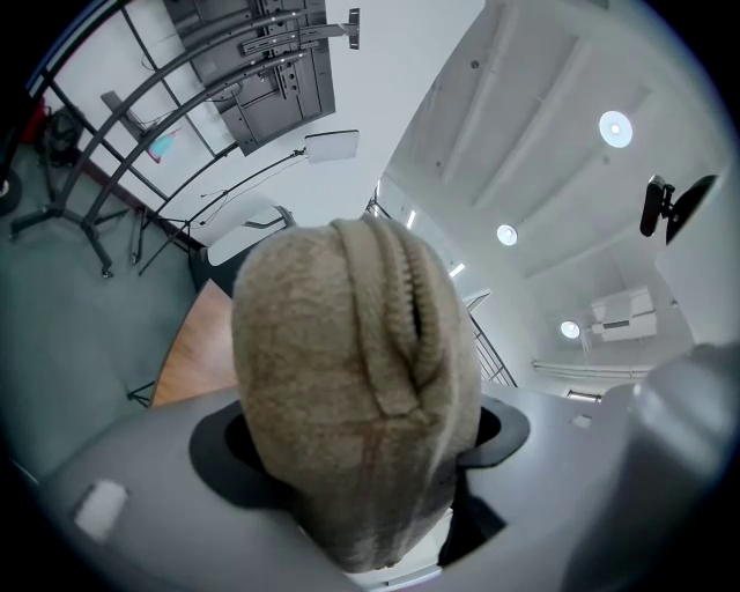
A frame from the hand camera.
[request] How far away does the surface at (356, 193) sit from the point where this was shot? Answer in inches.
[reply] About 89.4 inches from the camera.
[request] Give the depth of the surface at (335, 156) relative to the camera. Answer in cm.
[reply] Somewhere near 115.3 centimeters.
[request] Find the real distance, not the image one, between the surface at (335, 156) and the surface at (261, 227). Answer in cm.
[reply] Around 82.7 centimeters, point to point.
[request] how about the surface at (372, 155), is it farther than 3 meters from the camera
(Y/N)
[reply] N
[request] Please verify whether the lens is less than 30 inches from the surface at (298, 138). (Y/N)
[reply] N
